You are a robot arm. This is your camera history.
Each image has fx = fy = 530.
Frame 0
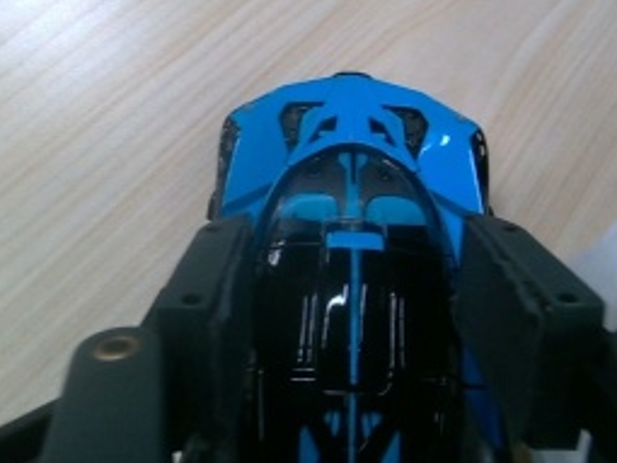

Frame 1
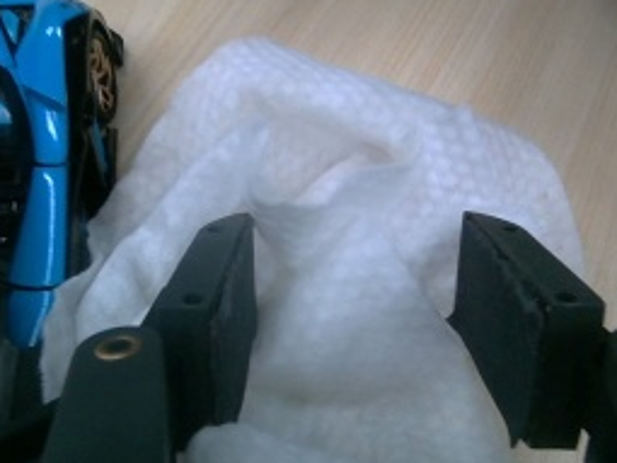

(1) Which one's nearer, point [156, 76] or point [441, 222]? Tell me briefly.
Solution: Point [441, 222], I think.
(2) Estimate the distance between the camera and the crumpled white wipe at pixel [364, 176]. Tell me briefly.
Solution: I'd say 10.7 cm.
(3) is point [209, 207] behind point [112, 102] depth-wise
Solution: no
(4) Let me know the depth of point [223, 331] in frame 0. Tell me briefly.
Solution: Depth: 7.0 cm.
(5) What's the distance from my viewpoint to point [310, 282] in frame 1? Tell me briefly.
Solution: Point [310, 282] in frame 1 sits about 9.7 cm away.
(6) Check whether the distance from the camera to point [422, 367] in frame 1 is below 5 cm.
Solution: no
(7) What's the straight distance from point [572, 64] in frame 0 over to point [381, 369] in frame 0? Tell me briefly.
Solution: 13.4 cm
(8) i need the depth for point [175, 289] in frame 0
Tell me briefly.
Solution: I'd say 7.3 cm.
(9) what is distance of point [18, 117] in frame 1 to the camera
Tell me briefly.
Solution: Estimated at 10.5 cm.
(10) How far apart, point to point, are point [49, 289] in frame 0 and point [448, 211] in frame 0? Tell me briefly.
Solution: It's about 10.4 cm.
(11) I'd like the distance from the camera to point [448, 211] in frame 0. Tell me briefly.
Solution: Looks like 11.9 cm.
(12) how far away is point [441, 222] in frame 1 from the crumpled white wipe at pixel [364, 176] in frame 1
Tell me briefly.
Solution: It comes to 1.8 cm.
